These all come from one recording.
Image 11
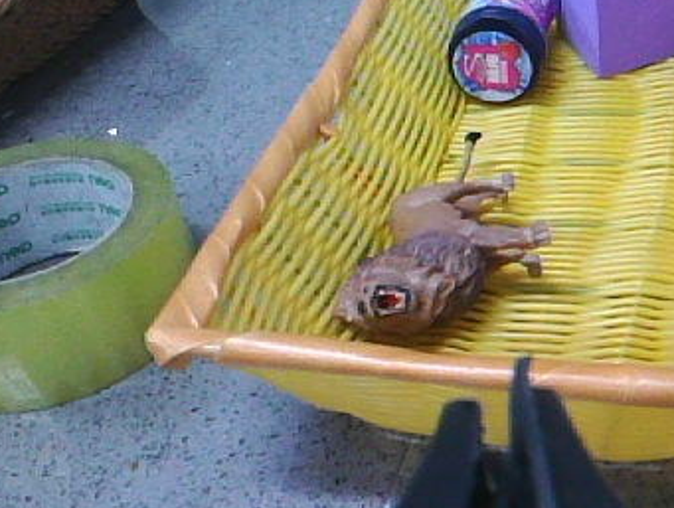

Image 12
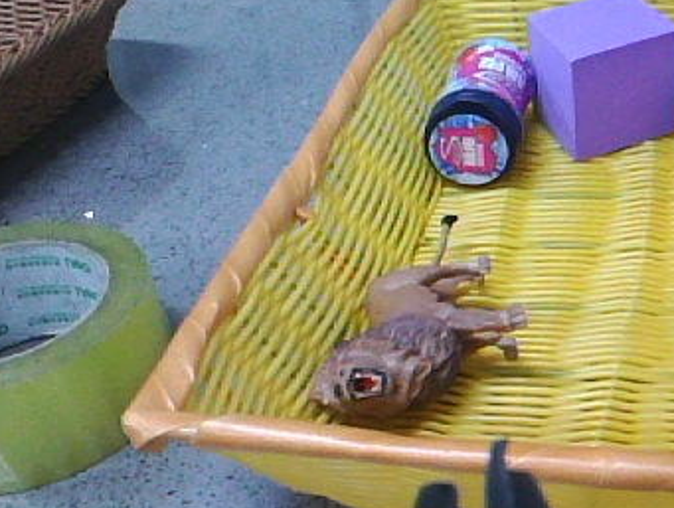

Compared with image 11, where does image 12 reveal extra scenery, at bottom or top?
top
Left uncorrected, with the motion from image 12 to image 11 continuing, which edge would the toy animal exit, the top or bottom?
top
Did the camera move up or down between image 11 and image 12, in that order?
up
